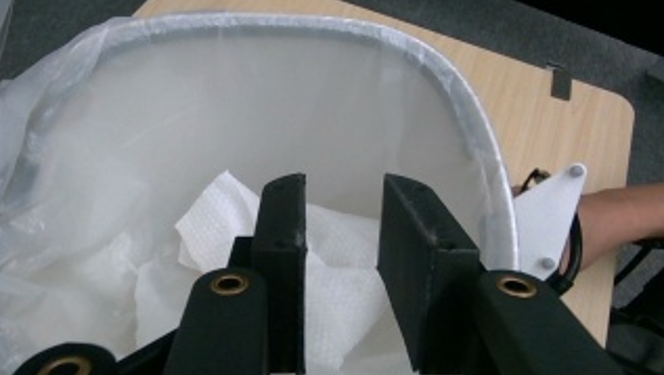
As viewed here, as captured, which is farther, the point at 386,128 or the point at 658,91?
the point at 658,91

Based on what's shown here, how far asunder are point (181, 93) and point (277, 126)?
58 millimetres

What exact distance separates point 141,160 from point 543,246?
0.760ft

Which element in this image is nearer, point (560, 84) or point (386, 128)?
point (386, 128)

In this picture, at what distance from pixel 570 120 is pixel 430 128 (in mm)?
363

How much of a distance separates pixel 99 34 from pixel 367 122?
0.144 m

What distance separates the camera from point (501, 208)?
179mm

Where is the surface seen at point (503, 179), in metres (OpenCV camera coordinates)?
(0.068, -0.003, 0.185)

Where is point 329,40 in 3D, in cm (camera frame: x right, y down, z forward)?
(-0.1, -7.4, 22.8)

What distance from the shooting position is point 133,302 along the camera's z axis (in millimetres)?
250

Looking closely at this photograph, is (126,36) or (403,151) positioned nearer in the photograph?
(126,36)

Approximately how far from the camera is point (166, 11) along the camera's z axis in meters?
0.557

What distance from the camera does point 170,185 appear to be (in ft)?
0.892

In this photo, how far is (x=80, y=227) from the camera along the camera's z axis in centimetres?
19.7

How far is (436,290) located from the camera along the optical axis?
0.258 ft

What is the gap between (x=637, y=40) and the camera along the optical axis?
126.4cm

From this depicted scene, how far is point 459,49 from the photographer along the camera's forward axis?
0.560m

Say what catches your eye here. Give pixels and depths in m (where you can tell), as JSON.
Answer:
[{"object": "crumpled white paper towel", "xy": [332, 277], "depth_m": 0.252}, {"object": "clear plastic liner", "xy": [17, 191]}]
